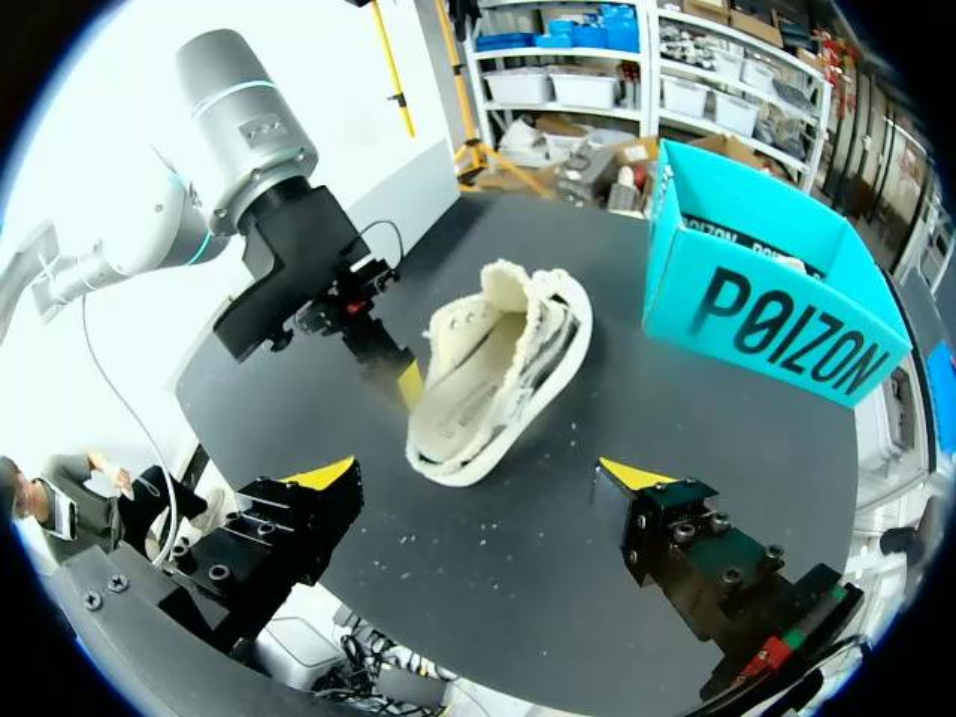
[request] Verify: width of the shoe at (475, 396) > 6.8 centimetres? (Y/N)
[reply] Y
[request] Need depth of the teal shoebox at (728, 312) from the camera. Measure in centimeters. Number only.
[reply] 24.8
[request] What is the true 3D distance from the shoe at (475, 396) to the insole at (445, 418)? Measure in centimeters. Number only.
[reply] 3.5
